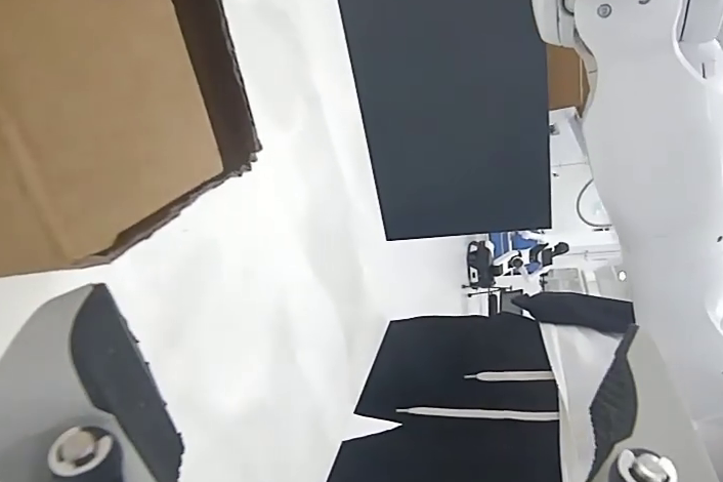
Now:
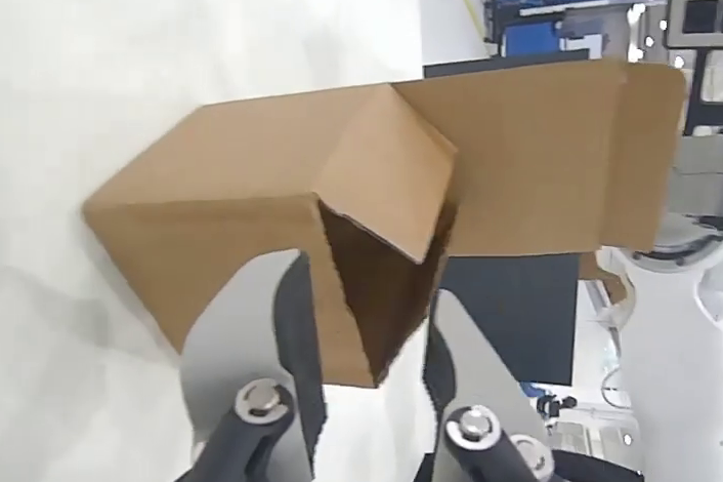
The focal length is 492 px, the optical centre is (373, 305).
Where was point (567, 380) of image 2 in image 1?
[549, 219]
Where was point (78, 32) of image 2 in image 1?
out of view
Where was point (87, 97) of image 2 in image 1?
out of view
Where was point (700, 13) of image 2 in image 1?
out of view
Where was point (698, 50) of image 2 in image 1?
out of view
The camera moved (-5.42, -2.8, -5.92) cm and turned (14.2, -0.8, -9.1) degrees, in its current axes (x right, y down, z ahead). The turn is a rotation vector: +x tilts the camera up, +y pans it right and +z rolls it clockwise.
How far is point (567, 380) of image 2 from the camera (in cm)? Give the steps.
In image 1: (549, 219)
Lens distortion: small
With the camera's turn undone = (549, 219) rotated by (-14.2, 0.8, 9.1) degrees = (558, 371)
Parallax in x = 558 - 567 = -9 px, too small to triangulate
Depth ≈ 115.0 cm
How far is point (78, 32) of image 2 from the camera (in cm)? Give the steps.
In image 1: out of view, so can't triangulate
Depth ≈ 14.4 cm
